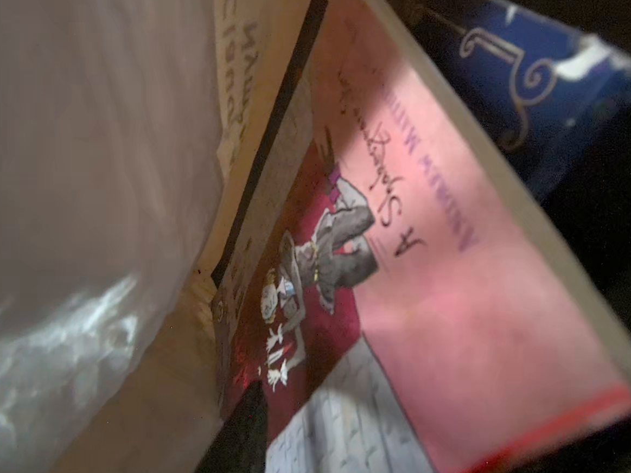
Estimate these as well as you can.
Operator: Need to know if point (594, 46) is further from the camera than point (383, 91). Yes or no?
Robot: No
Operator: Length of the straight line joining the stacked books near (420, 243) and point (616, 223)? A rough figure will do.
Robot: Roughly 4 centimetres
Operator: How far is point (383, 91) to point (393, 198)? A rough figure will do.
Robot: Roughly 3 centimetres
Operator: I want to know how far point (616, 223) is from the camera. A rough figure will do.
Robot: Roughly 7 centimetres
